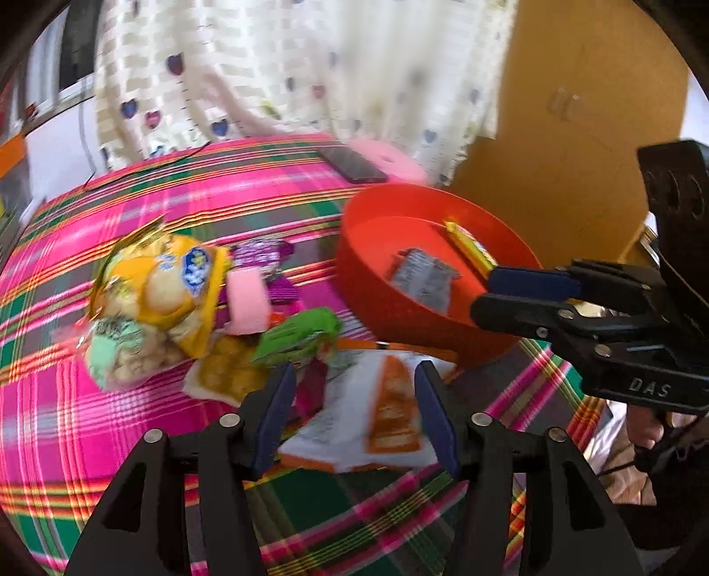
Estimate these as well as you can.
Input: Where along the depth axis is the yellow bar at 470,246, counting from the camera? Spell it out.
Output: Twenty-nine centimetres.
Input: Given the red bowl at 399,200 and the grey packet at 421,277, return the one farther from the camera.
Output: The red bowl.
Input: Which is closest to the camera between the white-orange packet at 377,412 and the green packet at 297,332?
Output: The white-orange packet.
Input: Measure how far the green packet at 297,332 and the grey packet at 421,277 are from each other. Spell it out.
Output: Twelve centimetres.
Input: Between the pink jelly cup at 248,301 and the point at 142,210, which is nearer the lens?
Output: The pink jelly cup at 248,301.
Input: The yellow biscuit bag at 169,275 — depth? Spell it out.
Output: Fourteen centimetres.
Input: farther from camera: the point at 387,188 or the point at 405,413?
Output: The point at 387,188.
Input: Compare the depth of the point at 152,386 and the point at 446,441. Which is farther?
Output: The point at 152,386.
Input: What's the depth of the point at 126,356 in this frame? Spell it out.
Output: Twelve centimetres.
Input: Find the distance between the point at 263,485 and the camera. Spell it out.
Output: Thirteen centimetres.
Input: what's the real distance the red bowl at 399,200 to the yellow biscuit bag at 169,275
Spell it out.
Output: Twenty-seven centimetres.
